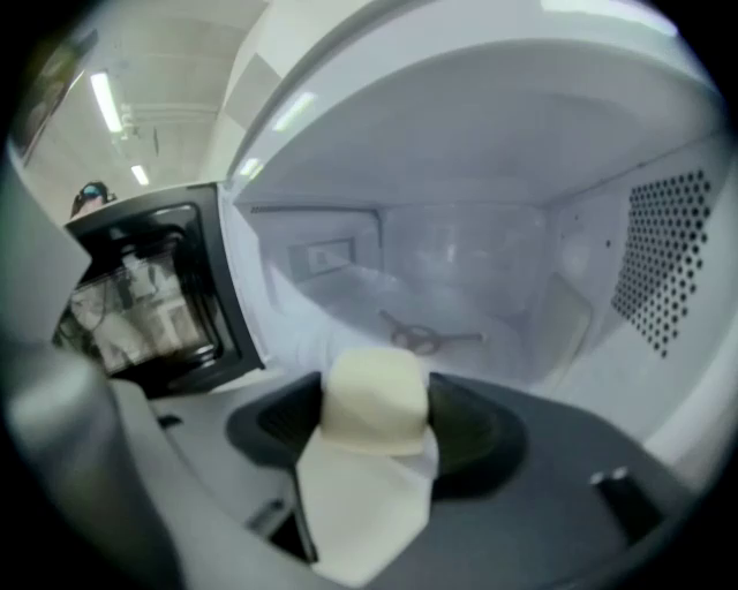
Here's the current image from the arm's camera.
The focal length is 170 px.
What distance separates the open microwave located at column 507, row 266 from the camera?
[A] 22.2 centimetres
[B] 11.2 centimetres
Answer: [A] 22.2 centimetres
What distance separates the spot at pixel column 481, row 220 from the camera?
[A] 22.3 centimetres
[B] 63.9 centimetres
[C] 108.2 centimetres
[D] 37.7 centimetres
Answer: [A] 22.3 centimetres
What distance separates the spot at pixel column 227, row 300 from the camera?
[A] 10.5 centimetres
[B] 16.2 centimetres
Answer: [B] 16.2 centimetres
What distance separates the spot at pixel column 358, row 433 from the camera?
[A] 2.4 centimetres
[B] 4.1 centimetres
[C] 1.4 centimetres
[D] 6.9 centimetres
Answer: [D] 6.9 centimetres
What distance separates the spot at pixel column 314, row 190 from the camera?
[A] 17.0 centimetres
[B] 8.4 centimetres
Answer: [A] 17.0 centimetres
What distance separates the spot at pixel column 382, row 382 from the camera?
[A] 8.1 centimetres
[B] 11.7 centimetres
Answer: [A] 8.1 centimetres
